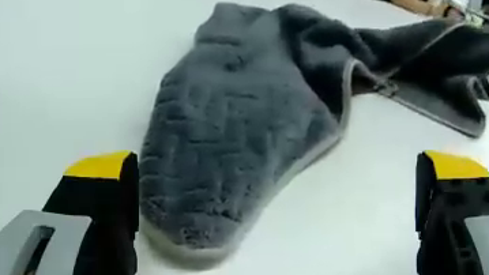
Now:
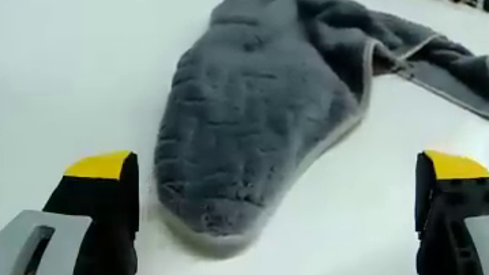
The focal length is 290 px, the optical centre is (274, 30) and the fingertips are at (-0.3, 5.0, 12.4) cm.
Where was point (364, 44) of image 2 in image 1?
[344, 64]
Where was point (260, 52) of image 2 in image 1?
[242, 72]
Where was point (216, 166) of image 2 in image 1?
[195, 182]
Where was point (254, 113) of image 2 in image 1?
[233, 133]
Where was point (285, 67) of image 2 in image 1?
[266, 87]
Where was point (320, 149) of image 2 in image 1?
[298, 167]
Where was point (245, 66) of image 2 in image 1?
[227, 85]
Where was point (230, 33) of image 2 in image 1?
[214, 52]
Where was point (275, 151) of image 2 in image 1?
[253, 170]
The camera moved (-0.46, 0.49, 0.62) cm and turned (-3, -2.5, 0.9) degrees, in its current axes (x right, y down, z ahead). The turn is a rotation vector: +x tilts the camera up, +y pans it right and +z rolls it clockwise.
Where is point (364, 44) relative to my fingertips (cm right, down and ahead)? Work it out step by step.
In image 1: (344, 64)
Lens distortion: small
With the camera's turn undone = (344, 64) rotated by (3, 2.5, -0.9) degrees = (358, 48)
Parallax in x = 358 − 364 = -6 px, too small to triangulate
Depth ≈ 28.0 cm
Right of the camera ≈ 9.0 cm
Down from the camera ≈ 1.4 cm
From the fingertips = (right, down, depth) − fingertips = (9.0, 1.4, 28.0) − (-0.3, 5.0, 12.4) = (9.3, -3.6, 15.6) cm
Between the fingers? no
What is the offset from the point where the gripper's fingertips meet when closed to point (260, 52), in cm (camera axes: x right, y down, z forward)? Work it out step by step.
In image 1: (242, 72)
Lens distortion: small
With the camera's turn undone = (242, 72) rotated by (3, 2.5, -0.9) degrees = (255, 57)
Parallax in x = 255 − 260 = -5 px, too small to triangulate
Depth ≈ 25.0 cm
Right of the camera = (x − centre x) × depth ÷ focal length = (260 − 274) × 25.0 ÷ 290 = -1.2 cm
Down from the camera = (y − centre y) × depth ÷ focal length = (52 − 30) × 25.0 ÷ 290 = 1.9 cm
From the fingertips = (right, down, depth) − fingertips = (-1.2, 1.9, 25.0) − (-0.3, 5.0, 12.4) = (-0.9, -3.1, 12.6) cm
Between the fingers? no
